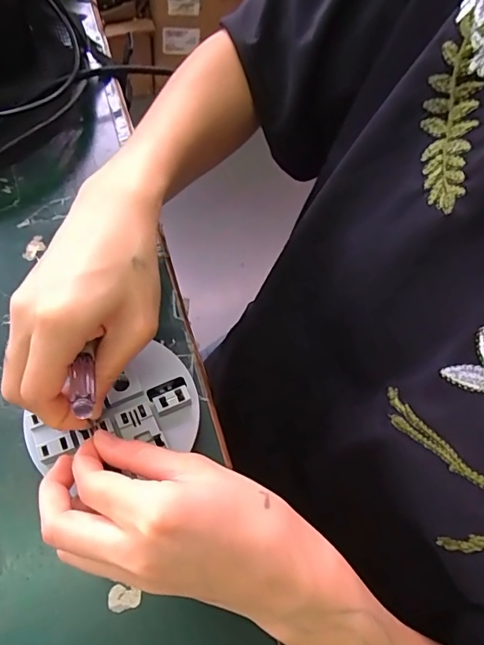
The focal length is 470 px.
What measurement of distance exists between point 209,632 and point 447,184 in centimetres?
24.7

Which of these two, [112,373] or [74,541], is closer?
[74,541]

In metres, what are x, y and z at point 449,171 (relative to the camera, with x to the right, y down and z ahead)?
(0.088, -0.064, 0.233)

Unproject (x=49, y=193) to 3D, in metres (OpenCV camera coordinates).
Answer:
(-0.152, -0.100, 0.355)

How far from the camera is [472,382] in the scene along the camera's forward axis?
0.215 m

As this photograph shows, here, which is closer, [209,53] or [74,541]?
[74,541]

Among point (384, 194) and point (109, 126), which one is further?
point (109, 126)

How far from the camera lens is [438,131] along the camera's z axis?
0.241 metres

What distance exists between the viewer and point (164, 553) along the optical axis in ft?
0.582

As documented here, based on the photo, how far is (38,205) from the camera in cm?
34.7

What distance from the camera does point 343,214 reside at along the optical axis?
0.278 metres

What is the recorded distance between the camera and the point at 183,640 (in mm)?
227

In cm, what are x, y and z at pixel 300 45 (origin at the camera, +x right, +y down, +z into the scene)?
(2.9, -15.9, 30.1)

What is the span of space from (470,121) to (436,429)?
0.135 metres

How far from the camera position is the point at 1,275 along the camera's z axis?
0.316 m

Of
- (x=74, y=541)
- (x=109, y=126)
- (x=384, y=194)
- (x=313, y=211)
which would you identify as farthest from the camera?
(x=109, y=126)

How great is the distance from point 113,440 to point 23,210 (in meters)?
0.211

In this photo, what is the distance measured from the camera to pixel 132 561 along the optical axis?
0.180m

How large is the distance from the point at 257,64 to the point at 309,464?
265 mm

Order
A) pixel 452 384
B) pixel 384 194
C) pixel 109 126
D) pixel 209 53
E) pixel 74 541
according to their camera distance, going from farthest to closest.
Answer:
pixel 109 126, pixel 209 53, pixel 384 194, pixel 452 384, pixel 74 541

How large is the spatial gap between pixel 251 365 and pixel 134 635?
18.4cm

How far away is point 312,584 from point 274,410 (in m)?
0.133

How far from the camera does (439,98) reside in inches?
9.36
